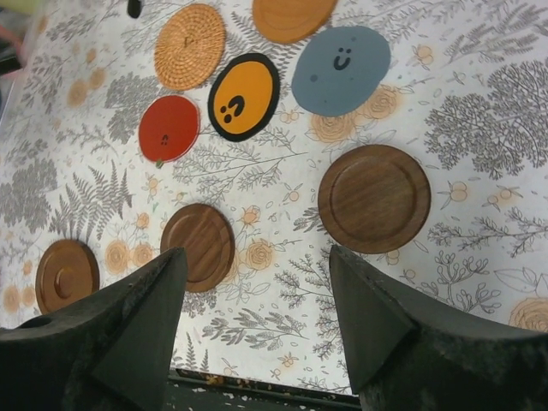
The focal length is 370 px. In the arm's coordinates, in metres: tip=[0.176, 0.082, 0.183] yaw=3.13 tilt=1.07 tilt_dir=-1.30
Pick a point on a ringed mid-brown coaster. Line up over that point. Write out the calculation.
Ringed mid-brown coaster: pixel (191, 38)
Where the gripper would land: (360, 256)
Error right in the picture ≈ -0.174 m
Error up in the picture ≈ 0.241 m
Picture right, in the arm's axes = (cos(yaw), sin(yaw)) = (cos(3.13), sin(3.13)) = (-1.000, 0.012)
Picture up, in the arm's axes = (-sin(yaw), cos(yaw)) = (-0.012, -1.000)
Move = error right × picture right + error up × picture up = -0.174 × (-1.000, 0.012) + 0.241 × (-0.012, -1.000) = (0.171, -0.243) m
New position = tip + move = (0.176, 0.082) + (0.171, -0.243) = (0.347, -0.161) m
Length of the move = √(0.171² + (-0.243)²) = 0.297 m
Lined up already (within 0.02 m)? 0.297 ≥ 0.02, so no
